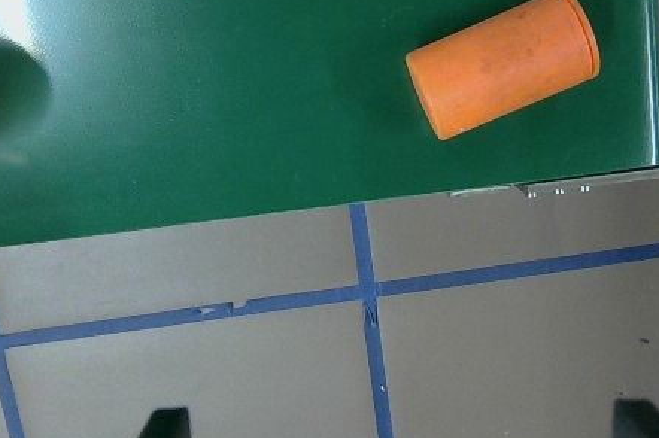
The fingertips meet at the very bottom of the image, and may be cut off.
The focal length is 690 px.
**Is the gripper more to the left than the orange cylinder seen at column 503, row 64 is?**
yes

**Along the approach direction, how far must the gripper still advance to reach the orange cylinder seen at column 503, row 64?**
7.1 inches

